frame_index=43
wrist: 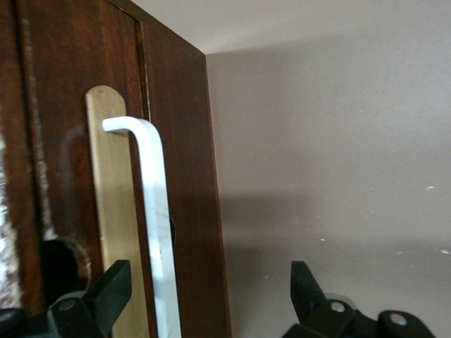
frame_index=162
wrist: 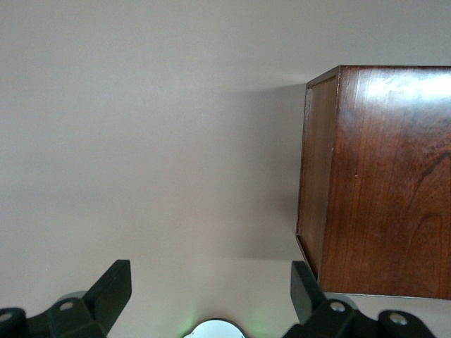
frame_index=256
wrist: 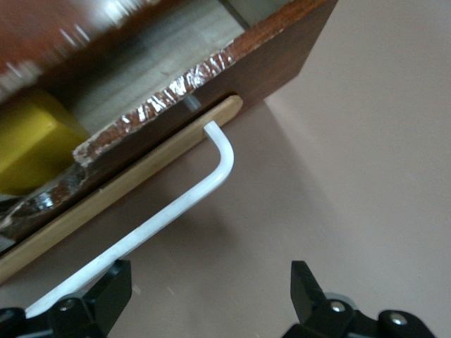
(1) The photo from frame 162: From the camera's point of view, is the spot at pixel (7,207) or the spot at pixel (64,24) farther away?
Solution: the spot at pixel (7,207)
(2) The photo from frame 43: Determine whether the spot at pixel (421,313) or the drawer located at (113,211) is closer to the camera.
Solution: the drawer located at (113,211)
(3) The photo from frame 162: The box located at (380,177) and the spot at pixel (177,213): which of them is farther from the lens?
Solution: the spot at pixel (177,213)
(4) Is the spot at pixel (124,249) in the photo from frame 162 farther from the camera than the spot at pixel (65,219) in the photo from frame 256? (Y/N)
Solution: Y
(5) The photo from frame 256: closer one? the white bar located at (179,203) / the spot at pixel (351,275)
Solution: the white bar located at (179,203)
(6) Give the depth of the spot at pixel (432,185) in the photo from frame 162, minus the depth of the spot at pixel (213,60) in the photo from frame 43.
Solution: 9.0 cm
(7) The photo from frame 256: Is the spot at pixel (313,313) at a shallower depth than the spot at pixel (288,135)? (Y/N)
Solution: Y
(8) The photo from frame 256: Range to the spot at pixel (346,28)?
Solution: approximately 33.7 cm
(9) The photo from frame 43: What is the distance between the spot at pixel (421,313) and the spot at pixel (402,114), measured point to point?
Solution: approximately 17.2 cm
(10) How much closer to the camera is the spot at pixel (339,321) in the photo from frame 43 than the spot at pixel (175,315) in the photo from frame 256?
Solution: 17.7 cm
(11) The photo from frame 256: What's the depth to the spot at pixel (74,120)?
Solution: approximately 21.9 cm
